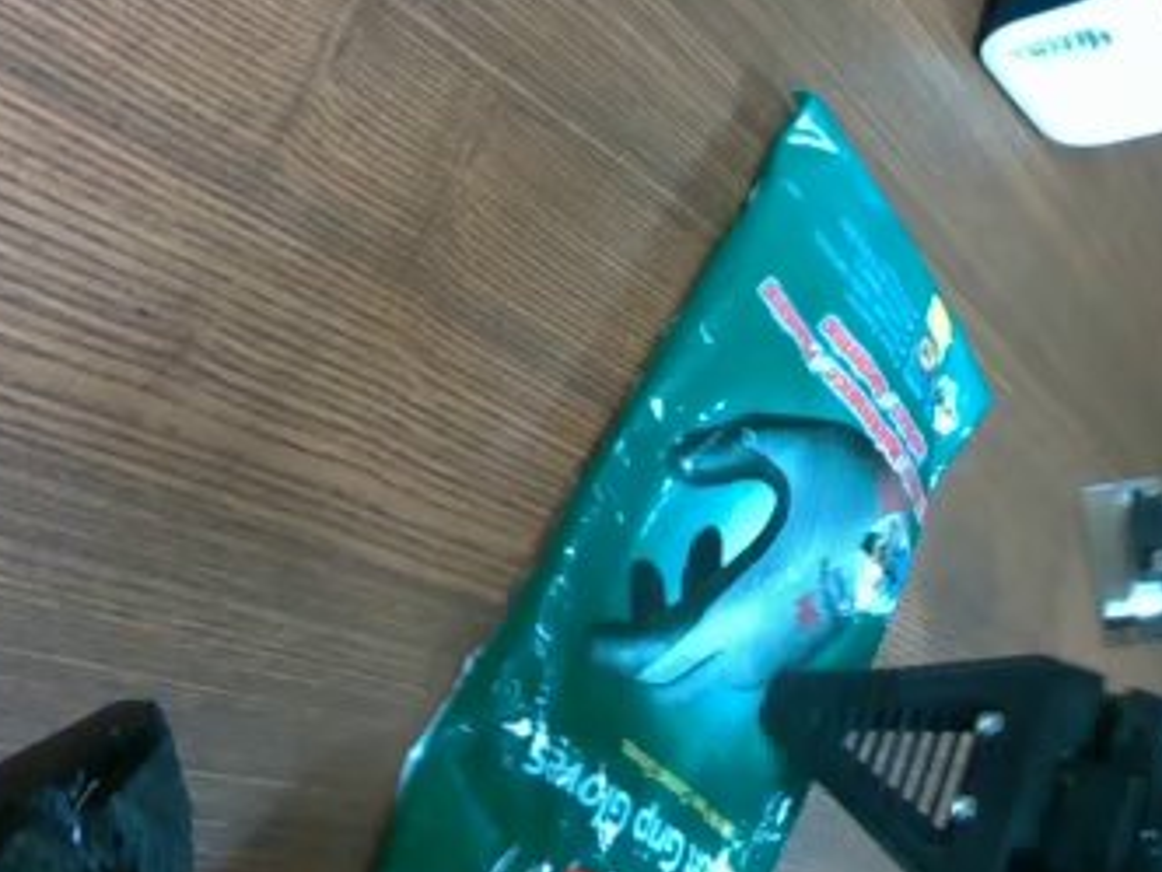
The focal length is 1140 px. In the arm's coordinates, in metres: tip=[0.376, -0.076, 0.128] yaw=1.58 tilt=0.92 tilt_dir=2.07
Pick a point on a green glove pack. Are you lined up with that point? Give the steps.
Green glove pack: at (596, 793)
Going straight down, the gripper lands at: (75, 519)
Error right in the picture: about 0.106 m
Error up in the picture: about -0.080 m
Picture right, in the arm's axes = (cos(yaw), sin(yaw)) = (cos(1.58), sin(1.58)) = (-0.009, 1.000)
Picture up, in the arm's axes = (-sin(yaw), cos(yaw)) = (-1.000, -0.009)
Move = error right * picture right + error up * picture up = 0.106 * (-0.009, 1.000) + (-0.080) * (-1.000, -0.009) = (0.079, 0.107) m
Target = tip + move = (0.376, -0.076) + (0.079, 0.107) = (0.455, 0.031) m
Distance to move = sqrt(0.079^2 + 0.107^2) = 0.133 m
Lined up (within 0.02 m)? 0.133 >= 0.02, so no
